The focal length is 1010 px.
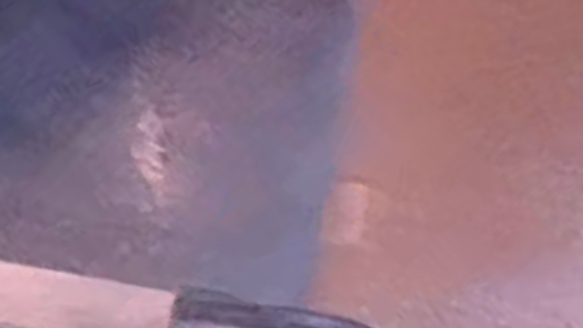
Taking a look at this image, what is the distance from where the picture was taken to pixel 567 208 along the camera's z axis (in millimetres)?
1380

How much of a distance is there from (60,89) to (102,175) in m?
0.065

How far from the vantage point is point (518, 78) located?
5.086 feet

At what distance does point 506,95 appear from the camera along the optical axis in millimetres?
1553

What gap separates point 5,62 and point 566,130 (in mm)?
1033

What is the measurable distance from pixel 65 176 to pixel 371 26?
3.429 ft

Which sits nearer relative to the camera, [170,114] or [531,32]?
[170,114]

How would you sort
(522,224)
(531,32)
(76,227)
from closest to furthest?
(76,227)
(522,224)
(531,32)

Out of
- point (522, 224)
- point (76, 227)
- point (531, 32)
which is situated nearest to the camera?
point (76, 227)

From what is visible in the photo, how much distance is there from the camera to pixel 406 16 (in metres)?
1.585

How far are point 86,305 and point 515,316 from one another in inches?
36.14

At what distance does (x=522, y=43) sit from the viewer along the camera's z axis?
156.3 cm

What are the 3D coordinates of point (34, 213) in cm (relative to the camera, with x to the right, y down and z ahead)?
(-14.9, 2.8, 58.2)

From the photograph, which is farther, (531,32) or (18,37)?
(531,32)

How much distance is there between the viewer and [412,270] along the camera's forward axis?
1352 mm

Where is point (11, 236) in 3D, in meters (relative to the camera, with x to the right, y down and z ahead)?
(-0.160, 0.042, 0.576)

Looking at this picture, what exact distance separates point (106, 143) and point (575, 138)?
100.4cm

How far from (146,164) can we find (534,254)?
872mm

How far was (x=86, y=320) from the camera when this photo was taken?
507 mm

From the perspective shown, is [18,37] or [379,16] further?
[379,16]

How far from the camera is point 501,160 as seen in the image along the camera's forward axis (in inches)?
59.50

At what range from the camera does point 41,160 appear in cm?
59.7

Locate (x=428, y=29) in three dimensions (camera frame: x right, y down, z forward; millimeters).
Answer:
(213, -208, 1583)
